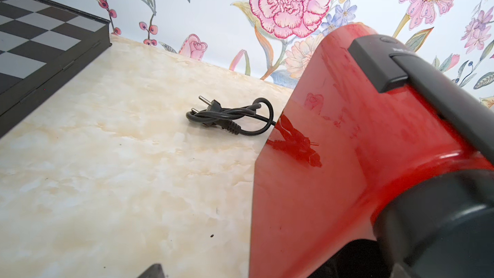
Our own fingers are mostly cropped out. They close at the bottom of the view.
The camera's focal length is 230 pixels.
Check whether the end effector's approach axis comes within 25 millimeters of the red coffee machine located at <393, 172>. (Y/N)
N.
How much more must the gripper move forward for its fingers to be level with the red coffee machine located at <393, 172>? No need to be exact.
2 centimeters.
